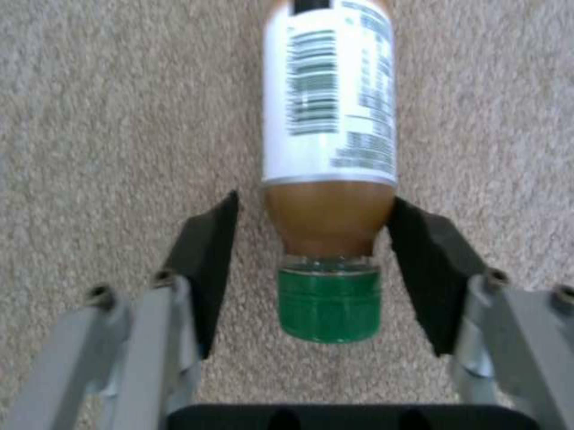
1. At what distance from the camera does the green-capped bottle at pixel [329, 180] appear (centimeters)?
10 centimeters
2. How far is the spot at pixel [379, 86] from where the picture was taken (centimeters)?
11 centimeters
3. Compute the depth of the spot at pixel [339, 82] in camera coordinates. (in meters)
0.10 meters
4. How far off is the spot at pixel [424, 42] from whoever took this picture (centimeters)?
15 centimeters
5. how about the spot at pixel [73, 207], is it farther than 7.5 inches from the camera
No
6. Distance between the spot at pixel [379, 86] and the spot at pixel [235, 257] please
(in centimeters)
9 centimeters
